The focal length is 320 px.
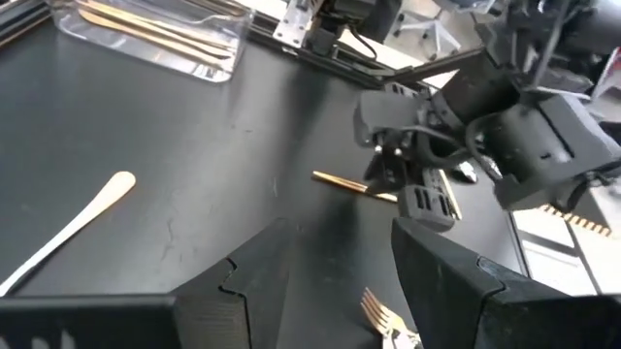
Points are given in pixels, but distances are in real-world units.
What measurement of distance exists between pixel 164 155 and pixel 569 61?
373 millimetres

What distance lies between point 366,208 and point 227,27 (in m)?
0.377

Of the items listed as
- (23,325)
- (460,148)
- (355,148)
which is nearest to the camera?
(23,325)

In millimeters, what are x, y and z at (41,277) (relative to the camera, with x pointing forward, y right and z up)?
(249, -218, -80)

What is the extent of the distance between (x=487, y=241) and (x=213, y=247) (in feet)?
1.231

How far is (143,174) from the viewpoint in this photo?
12.97 inches

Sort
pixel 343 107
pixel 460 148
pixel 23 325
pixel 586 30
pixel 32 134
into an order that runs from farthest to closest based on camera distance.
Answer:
pixel 343 107 → pixel 32 134 → pixel 460 148 → pixel 586 30 → pixel 23 325

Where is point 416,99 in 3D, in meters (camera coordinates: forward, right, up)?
(0.303, 0.100, 0.076)

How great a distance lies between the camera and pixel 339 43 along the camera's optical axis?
1.969 ft

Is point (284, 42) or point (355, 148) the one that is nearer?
point (355, 148)

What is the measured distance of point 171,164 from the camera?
34.8cm

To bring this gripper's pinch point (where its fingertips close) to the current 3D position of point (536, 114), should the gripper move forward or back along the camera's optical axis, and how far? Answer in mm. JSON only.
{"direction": "forward", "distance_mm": 112}

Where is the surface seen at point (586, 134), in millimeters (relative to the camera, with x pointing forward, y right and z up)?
(203, 179, 28)

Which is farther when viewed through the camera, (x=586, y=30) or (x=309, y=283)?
(x=309, y=283)

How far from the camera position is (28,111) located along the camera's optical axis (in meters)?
0.326

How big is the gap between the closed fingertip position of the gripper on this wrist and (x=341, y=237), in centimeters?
26.4

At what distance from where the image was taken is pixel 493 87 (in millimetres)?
243

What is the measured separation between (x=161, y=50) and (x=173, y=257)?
0.309 meters

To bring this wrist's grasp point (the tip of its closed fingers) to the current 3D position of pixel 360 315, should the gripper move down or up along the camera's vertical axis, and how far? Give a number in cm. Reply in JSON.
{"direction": "down", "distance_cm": 12.3}

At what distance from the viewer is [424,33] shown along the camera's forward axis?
3046mm

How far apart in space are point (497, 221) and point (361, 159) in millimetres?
235

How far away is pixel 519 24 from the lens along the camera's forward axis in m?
0.212

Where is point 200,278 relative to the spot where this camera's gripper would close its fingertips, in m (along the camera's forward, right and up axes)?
(-0.046, -0.033, -0.002)

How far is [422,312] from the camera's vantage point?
84mm

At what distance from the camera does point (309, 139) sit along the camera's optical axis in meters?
0.448

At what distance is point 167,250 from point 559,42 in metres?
0.347

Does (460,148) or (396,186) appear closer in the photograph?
(460,148)
